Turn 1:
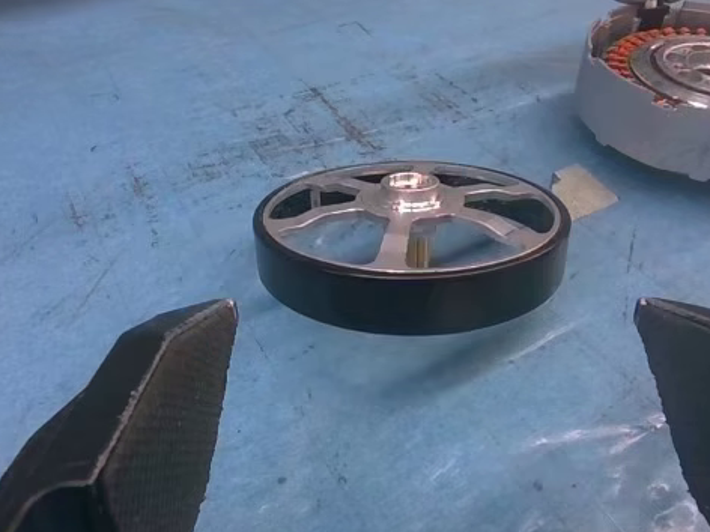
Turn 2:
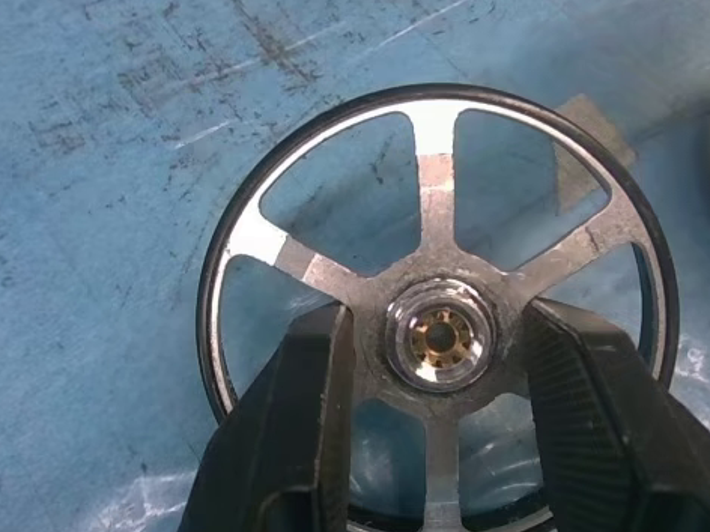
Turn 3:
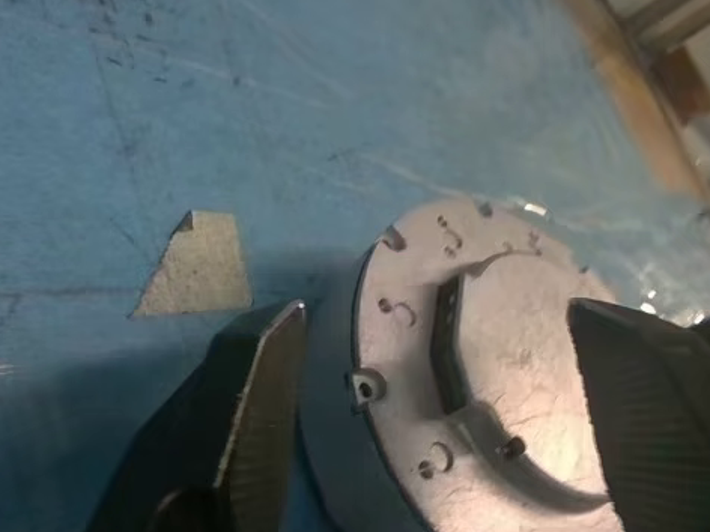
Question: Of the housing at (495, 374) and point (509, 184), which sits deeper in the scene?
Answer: point (509, 184)

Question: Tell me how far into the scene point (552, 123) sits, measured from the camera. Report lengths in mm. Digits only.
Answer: 403

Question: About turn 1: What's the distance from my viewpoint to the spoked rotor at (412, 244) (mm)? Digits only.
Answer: 145

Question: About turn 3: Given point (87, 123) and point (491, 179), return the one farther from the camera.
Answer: point (491, 179)

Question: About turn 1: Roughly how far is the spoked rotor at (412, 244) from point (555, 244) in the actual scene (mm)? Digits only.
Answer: 34

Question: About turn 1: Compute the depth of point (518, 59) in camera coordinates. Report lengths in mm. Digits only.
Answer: 277

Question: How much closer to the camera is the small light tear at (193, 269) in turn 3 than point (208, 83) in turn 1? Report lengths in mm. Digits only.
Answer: 138

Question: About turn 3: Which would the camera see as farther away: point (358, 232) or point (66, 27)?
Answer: point (358, 232)

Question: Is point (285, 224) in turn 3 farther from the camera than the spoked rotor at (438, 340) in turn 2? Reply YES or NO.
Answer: YES

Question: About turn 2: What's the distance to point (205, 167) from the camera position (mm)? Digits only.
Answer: 147

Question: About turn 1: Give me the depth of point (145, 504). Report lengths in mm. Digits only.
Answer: 69

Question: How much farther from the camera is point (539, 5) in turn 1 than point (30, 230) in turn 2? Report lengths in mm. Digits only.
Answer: 181

